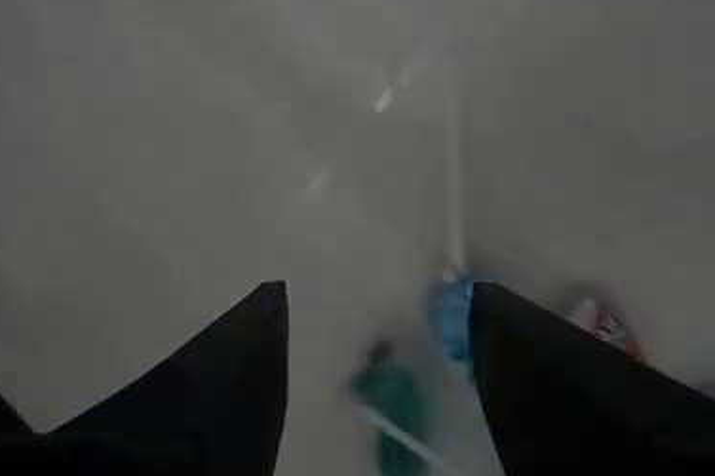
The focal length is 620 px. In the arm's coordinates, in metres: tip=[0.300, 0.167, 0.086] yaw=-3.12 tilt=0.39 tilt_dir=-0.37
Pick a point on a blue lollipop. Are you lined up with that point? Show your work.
Blue lollipop: pixel (453, 311)
Going straight down, the gripper lands at: (465, 201)
Error right in the image: about -0.001 m
Error up in the image: about -0.032 m
Image right, in the arm's axes = (cos(yaw), sin(yaw)) = (cos(-3.12), sin(-3.12)) = (-1.000, -0.022)
Image up, in the arm's axes = (-sin(yaw), cos(yaw)) = (0.022, -1.000)
Move = error right * image right + error up * image up = -0.001 * (-1.000, -0.022) + (-0.032) * (0.022, -1.000) = (0.000, 0.032) m
Target = tip + move = (0.300, 0.167) + (0.000, 0.032) = (0.300, 0.199) m
Distance to move = sqrt(0.000^2 + 0.032^2) = 0.032 m
Lined up (within 0.02 m)? 0.032 >= 0.02, so no
